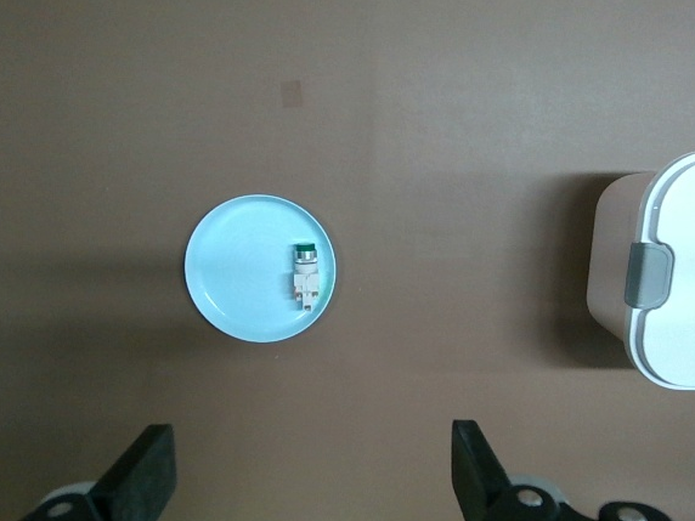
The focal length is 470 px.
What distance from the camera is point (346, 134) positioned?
0.57 metres

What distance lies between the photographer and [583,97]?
57.0cm

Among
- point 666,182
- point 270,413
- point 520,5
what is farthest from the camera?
point 270,413

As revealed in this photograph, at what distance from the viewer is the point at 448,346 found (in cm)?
61.9

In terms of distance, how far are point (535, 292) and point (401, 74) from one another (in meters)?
0.32

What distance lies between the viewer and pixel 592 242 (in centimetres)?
60.0

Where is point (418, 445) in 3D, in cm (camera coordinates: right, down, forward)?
(9.6, 25.1, 64.1)

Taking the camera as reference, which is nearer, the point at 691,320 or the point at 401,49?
the point at 691,320

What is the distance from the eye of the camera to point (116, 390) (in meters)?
0.62

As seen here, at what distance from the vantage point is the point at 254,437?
63.3 cm

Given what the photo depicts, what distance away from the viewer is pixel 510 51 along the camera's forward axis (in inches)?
22.00

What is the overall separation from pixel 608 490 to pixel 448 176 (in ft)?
1.62

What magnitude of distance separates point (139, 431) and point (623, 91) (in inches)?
29.82

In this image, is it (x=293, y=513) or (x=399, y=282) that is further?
(x=293, y=513)

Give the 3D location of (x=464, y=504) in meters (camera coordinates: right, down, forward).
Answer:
(0.033, 0.069, 0.134)

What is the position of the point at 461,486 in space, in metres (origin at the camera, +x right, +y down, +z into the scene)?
(0.033, 0.067, 0.139)

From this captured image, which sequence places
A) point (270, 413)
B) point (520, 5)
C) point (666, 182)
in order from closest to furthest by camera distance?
point (666, 182), point (520, 5), point (270, 413)

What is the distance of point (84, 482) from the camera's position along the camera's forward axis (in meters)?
0.64

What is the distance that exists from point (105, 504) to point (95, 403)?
1.940 ft

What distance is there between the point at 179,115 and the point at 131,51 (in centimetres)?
9.0

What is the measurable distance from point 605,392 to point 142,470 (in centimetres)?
66.1

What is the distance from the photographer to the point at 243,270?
1.936 feet

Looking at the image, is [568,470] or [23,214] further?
[568,470]
